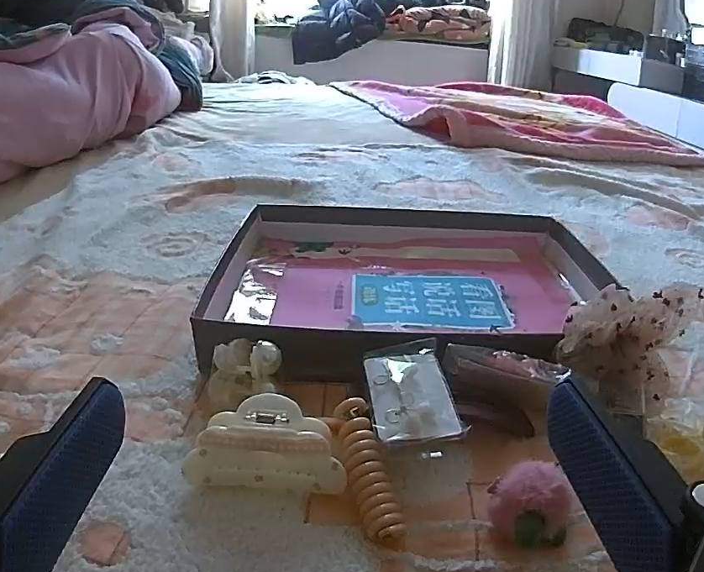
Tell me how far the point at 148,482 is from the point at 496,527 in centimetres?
16.1

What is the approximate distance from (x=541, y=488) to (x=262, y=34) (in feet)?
9.625

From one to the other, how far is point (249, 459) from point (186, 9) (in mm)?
2828

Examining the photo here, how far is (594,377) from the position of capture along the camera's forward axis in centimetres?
27.0

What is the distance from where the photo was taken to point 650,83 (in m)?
2.049

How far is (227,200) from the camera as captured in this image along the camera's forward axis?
61.5 centimetres

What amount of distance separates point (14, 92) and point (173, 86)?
1.587ft

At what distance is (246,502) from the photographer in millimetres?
218

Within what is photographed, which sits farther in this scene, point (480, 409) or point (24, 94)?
point (24, 94)

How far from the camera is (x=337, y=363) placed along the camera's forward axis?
0.304 meters

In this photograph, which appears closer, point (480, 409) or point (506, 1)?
point (480, 409)

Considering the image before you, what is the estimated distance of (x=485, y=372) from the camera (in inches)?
10.92

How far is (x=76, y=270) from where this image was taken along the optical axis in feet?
1.405

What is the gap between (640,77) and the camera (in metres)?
2.043

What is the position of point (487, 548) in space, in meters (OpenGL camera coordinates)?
(0.059, -0.115, -0.200)

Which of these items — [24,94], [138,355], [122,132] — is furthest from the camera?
[122,132]

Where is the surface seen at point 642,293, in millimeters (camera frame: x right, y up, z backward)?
(274, -12, -435)

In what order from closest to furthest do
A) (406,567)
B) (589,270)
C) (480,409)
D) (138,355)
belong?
1. (406,567)
2. (480,409)
3. (138,355)
4. (589,270)

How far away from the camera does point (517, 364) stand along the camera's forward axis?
0.272 m

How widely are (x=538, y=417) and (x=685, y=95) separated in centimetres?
254.2

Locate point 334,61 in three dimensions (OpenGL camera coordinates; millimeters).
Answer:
(-90, 1254, -2716)

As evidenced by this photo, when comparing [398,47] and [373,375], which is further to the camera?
[398,47]

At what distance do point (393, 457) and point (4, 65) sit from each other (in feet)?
2.572
